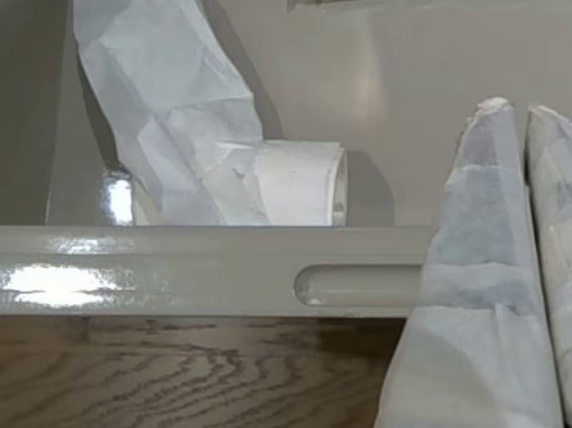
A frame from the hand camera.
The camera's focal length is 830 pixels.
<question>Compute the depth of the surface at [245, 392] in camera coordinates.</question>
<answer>That's 34.4 inches.</answer>
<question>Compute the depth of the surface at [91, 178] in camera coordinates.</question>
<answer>That's 19.4 inches.</answer>
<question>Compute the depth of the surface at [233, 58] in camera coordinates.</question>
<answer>That's 19.2 inches.</answer>
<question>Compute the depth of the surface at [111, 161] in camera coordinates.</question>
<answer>That's 19.3 inches.</answer>
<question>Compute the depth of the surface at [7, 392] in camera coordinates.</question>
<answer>That's 36.3 inches.</answer>
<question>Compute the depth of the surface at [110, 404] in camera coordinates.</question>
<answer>That's 35.4 inches.</answer>
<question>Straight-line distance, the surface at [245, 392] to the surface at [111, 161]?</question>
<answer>I get 17.3 inches.</answer>
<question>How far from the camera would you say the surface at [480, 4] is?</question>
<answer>It's roughly 18.3 inches from the lens.</answer>
